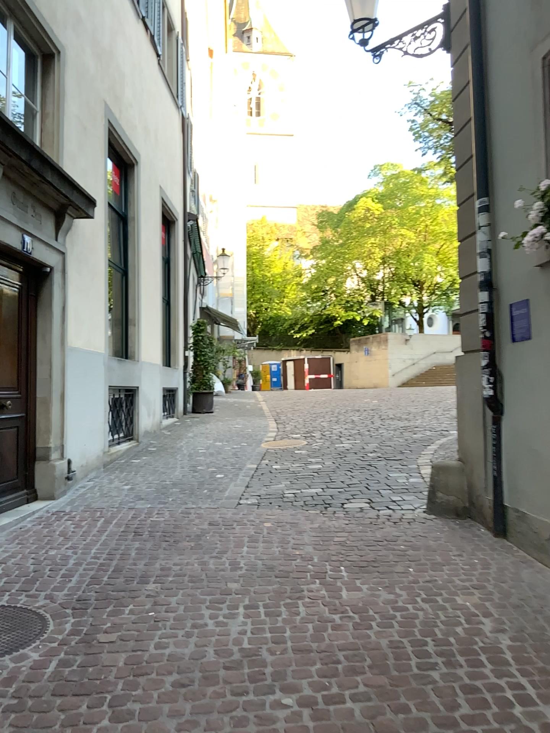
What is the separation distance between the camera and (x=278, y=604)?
136 inches

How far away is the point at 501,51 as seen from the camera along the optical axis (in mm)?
4293

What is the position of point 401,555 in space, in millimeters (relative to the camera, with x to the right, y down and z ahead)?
(880, 1363, 4211)

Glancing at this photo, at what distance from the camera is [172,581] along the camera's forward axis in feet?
12.6

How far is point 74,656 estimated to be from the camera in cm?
294

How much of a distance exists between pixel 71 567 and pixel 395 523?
8.27 feet

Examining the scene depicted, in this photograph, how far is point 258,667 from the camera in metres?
2.78

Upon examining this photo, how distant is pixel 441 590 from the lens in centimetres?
360

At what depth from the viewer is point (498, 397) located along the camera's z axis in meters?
4.68

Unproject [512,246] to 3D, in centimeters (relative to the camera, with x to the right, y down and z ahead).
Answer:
(173, -81, 440)

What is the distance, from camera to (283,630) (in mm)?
3135

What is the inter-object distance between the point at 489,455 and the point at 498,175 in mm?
2126

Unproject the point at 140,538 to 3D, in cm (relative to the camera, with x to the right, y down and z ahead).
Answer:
(-103, 138, 468)

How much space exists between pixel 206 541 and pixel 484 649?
7.54 feet

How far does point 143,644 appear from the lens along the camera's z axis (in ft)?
9.94

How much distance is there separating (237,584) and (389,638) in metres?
1.09
